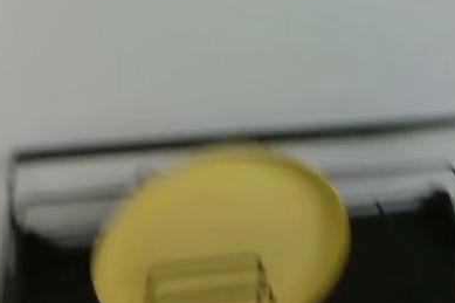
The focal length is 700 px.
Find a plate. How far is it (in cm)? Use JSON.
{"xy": [241, 227], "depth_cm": 57.9}
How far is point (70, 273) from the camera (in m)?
0.66
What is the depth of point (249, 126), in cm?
64.4
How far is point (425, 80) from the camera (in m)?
0.67
